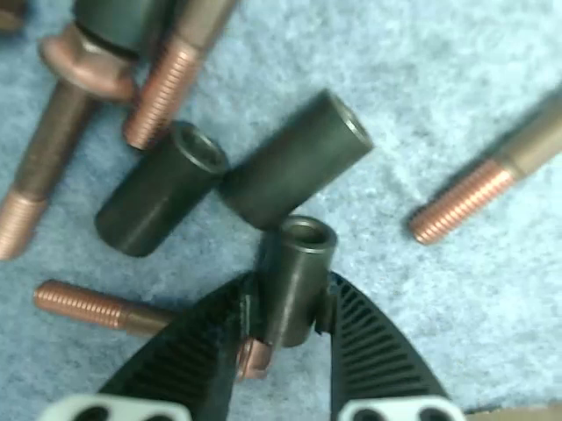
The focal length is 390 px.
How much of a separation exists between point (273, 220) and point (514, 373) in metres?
0.10

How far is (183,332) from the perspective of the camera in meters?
0.10

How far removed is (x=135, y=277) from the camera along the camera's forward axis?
12.2cm

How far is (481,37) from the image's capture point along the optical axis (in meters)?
0.09

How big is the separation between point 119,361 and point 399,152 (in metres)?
0.12

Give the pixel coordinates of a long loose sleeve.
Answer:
(295, 162)

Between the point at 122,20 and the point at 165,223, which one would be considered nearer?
the point at 122,20

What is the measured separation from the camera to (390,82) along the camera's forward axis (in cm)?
9.4

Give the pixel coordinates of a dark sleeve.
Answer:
(299,262)

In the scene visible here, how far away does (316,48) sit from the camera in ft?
0.30

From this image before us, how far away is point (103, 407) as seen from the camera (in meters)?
0.07

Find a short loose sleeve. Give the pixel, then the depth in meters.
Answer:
(158, 203), 0.094 meters

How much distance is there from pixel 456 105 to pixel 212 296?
7.9cm

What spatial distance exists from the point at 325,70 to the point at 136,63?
1.68 inches

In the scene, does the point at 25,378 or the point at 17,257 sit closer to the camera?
the point at 17,257

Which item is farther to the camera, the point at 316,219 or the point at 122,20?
the point at 316,219

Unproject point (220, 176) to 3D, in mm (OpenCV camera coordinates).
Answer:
(-17, -8, 95)

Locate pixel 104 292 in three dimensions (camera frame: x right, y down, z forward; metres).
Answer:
(-0.059, 0.026, 0.125)

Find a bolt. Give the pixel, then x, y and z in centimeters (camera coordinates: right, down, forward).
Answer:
(97, 308), at (-5.8, 2.9, 11.9)

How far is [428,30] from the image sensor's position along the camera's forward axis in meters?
0.09

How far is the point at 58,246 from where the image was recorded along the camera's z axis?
11.8 cm
